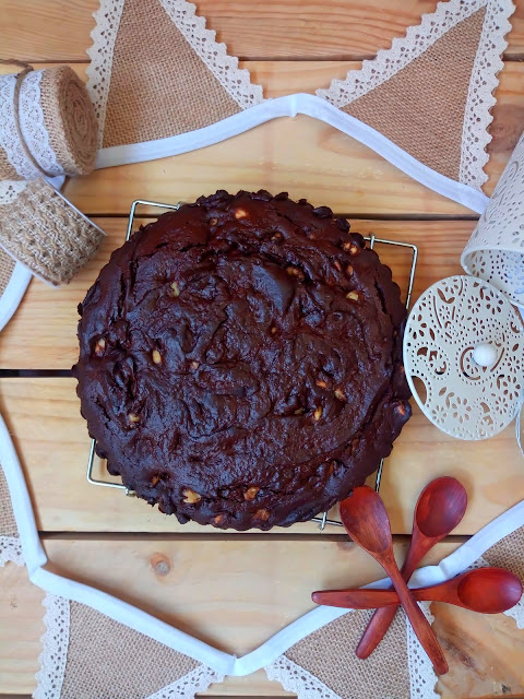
Prompt: How much length does the spoon handle at [386, 612] have?
Response: 4.0 inches

Prompt: What's the minimum gripper opening that fits around the chocolate cake?
Response: 9.2 inches

Prompt: Give me the width of the spoon handle at [386, 612], please.
Response: 0.4 inches

Prompt: Before I go further, how long is the red wooden spoon at [381, 548]?
Response: 6.0 inches

